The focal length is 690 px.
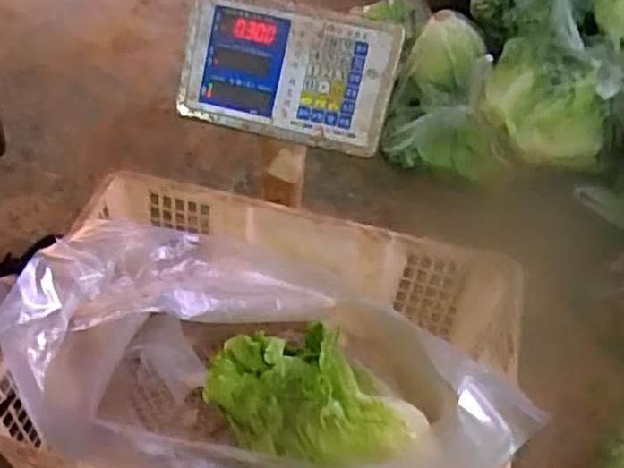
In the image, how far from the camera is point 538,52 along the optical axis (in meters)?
1.164

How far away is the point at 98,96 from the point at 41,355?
0.861 m

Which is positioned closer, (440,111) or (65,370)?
(65,370)

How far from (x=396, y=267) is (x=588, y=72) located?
515 millimetres

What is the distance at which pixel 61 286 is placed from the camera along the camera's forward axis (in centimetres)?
49.9

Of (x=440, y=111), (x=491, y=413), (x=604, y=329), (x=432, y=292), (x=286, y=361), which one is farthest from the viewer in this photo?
(x=440, y=111)

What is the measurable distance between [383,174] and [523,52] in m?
0.296

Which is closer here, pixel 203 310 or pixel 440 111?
pixel 203 310

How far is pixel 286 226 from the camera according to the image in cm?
76.7

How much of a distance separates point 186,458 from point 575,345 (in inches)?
28.93

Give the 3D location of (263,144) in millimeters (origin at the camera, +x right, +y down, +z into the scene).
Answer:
(-78, -141, 1114)

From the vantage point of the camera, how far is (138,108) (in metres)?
1.255

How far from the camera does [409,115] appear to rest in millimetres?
1216

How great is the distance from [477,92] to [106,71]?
67.8 centimetres

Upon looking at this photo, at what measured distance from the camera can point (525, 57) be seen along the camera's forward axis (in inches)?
46.31

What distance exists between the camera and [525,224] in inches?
46.50

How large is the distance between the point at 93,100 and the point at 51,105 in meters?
0.073

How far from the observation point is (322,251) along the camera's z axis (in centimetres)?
78.1

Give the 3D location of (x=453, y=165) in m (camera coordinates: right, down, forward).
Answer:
(0.233, -0.112, 1.169)

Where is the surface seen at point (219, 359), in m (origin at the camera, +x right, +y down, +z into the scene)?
(-0.100, 0.136, 0.735)

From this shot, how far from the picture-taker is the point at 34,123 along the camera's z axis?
1223 mm

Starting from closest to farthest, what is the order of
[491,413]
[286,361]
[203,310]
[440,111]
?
[491,413] → [203,310] → [286,361] → [440,111]

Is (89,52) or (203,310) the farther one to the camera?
(89,52)
